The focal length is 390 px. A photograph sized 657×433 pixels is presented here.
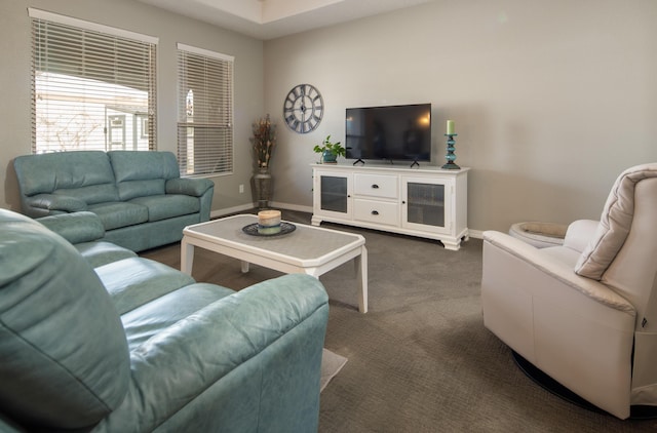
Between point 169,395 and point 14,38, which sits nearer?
point 169,395

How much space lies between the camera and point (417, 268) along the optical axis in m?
3.23

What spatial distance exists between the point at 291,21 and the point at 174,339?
4915 millimetres

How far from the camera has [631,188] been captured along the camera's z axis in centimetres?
130

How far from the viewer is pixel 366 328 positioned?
85.8 inches

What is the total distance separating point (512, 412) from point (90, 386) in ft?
4.89

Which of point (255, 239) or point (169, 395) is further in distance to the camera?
point (255, 239)

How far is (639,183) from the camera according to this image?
50.5 inches

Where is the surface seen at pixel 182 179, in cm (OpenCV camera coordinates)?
(-160, -41, 424)

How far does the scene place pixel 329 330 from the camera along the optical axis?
7.05ft

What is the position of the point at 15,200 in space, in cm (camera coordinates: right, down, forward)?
(-290, -15, 360)

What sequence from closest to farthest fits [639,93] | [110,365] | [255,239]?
[110,365]
[255,239]
[639,93]

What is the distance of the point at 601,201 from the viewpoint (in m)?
3.49

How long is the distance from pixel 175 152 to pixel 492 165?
3.71m

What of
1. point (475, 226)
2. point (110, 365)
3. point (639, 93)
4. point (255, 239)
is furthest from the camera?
point (475, 226)

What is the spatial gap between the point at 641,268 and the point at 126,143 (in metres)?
4.64

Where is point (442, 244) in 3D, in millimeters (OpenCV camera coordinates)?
(1156, 285, 3910)

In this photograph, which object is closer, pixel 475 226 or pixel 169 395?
pixel 169 395

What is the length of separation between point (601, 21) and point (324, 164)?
298cm

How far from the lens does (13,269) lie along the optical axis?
528mm

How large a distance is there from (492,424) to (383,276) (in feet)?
5.32

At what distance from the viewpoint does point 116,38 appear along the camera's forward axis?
4129 mm

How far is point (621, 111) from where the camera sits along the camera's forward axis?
333 cm
